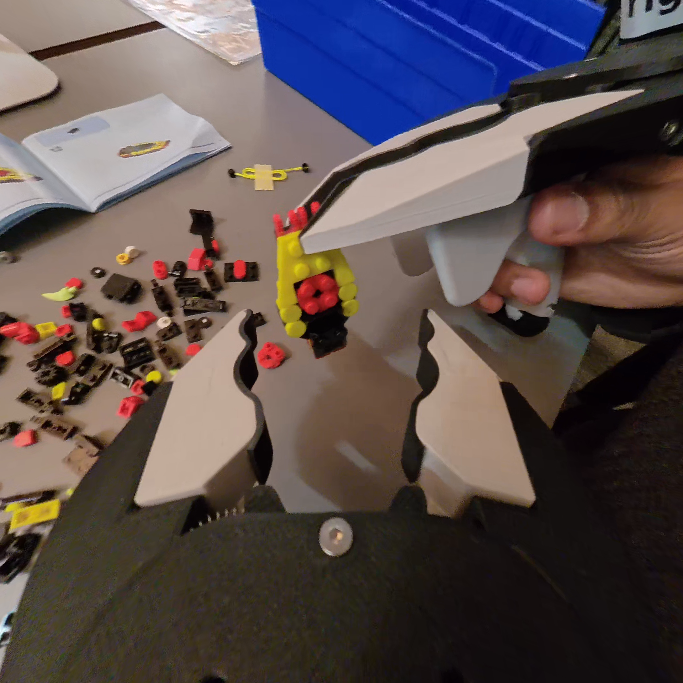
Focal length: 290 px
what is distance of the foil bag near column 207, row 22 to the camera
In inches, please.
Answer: 14.4 in
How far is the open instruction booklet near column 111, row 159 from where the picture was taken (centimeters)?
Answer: 24.5 cm
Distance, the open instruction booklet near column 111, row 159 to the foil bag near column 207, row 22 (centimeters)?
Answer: 28.1 cm
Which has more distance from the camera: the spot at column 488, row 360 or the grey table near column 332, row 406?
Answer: The spot at column 488, row 360
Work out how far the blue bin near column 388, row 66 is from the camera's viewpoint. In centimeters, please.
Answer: 23.9 cm
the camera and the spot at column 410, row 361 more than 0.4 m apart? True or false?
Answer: False
